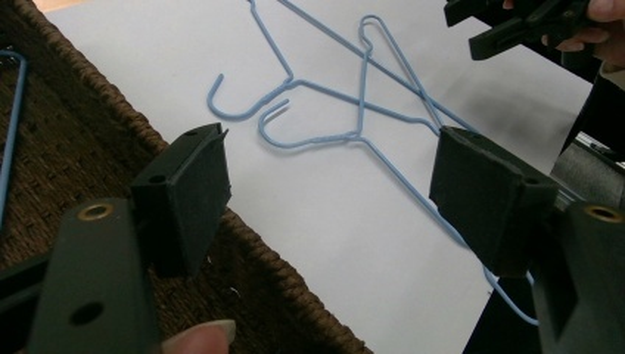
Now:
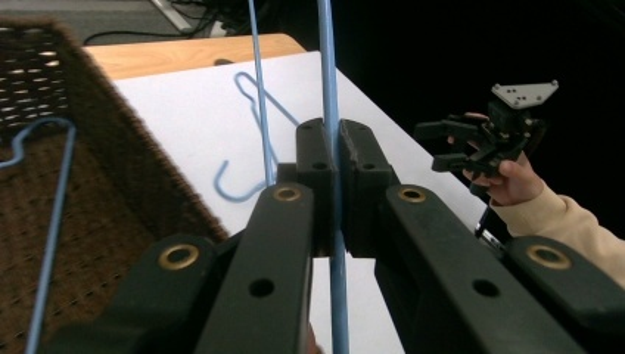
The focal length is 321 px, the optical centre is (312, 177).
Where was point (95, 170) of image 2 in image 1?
[56, 105]
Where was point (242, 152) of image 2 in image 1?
[242, 63]
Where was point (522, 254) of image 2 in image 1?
on the gripper
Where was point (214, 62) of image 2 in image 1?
out of view
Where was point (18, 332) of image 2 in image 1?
out of view
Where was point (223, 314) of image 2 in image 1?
on the gripper
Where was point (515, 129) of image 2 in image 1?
out of view
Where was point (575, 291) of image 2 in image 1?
on the gripper
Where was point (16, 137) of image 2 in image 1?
out of view
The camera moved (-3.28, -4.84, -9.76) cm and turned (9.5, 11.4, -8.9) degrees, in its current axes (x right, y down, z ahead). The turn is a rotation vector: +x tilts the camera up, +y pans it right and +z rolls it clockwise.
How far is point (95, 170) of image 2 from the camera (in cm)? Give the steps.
Same point in image 1: (56, 105)
Lens distortion: small
With the camera's turn undone = (56, 105) rotated by (-9.5, -11.4, 8.9) degrees = (-42, 100)
Shift in x = -42 − 95 = -137 px
Pixels from centre = -42 − 312 = -354 px
Depth = (focal length × move right − pixels from centre × move ahead) / shift = (321 × (-3.28) − (-354) × (-9.76)) / (-137) = (-1052.88 − 3455.04) / (-137) = -4507.92 / (-137) = 32.9 cm
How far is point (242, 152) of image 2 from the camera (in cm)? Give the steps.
Same point in image 1: (242, 63)
Lens distortion: small
With the camera's turn undone = (242, 63) rotated by (-9.5, -11.4, 8.9) degrees = (192, 101)
Shift in y = 101 − 152 = -51 px
Pixels from centre = 101 − 177 = -76 px
Depth = (focal length × move down − pixels from centre × move ahead) / shift = (321 × (-4.84) − (-76) × (-9.76)) / (-51) = (-1553.64 − 741.76) / (-51) = -2295.4 / (-51) = 45.0 cm
